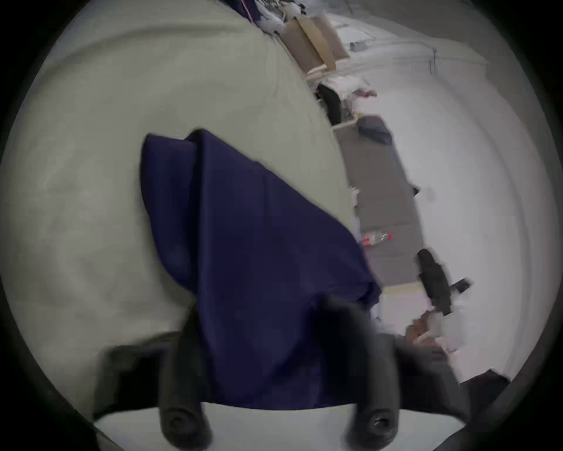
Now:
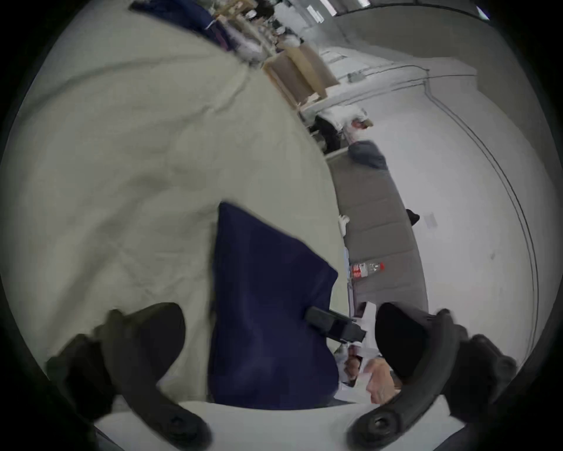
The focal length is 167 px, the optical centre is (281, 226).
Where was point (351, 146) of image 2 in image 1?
[358, 119]
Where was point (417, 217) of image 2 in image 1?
[418, 189]
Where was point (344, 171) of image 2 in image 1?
[351, 143]
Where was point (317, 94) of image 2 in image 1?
[325, 65]
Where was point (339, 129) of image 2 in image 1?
[342, 99]
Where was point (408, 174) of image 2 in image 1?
[409, 147]
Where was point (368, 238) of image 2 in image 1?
[377, 209]
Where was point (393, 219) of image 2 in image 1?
[399, 194]
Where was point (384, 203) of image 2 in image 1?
[392, 178]
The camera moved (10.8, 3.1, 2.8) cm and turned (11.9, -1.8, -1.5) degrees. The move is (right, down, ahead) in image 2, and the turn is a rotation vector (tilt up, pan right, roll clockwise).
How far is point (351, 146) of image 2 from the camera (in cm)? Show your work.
Match in image 1: (358, 119)
Lens distortion: too large to triangulate
Estimated depth ≈ 94.5 cm
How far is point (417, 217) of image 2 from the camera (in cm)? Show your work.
Match in image 1: (418, 189)
Lens distortion: too large to triangulate
Estimated depth ≈ 142.8 cm
